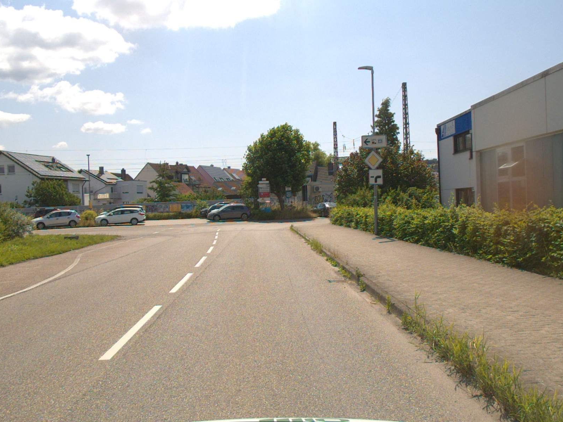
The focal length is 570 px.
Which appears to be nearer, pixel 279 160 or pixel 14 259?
pixel 14 259

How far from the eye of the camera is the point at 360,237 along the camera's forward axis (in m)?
22.1

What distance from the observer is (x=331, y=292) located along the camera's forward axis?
394 inches

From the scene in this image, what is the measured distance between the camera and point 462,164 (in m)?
31.2

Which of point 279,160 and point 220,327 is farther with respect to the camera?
point 279,160

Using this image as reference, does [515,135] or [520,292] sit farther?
[515,135]

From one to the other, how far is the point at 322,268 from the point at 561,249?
227 inches

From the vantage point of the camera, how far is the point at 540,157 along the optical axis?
51.2ft

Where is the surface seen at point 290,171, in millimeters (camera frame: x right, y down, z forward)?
(838, -3619, 54935)

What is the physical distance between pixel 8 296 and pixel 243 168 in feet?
154

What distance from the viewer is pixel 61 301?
1034 cm

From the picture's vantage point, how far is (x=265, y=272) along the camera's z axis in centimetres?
1315

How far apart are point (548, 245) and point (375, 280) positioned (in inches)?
117

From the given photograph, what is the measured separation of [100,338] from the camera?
22.5 ft

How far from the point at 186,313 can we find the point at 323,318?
2037mm

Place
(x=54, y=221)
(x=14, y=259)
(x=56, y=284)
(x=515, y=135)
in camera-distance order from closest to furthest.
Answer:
(x=56, y=284)
(x=515, y=135)
(x=14, y=259)
(x=54, y=221)

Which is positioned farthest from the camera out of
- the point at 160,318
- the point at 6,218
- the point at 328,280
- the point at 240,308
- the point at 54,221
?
the point at 54,221

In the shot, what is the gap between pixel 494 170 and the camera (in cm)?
1875

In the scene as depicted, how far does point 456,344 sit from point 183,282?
7.42 m

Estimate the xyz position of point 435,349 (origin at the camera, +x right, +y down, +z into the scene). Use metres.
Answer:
(1.63, 1.39, 6.02)

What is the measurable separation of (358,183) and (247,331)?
31355 mm

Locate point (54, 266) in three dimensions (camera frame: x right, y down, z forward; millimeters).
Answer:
(-7228, 1678, 18033)

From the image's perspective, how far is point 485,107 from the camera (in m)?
18.8
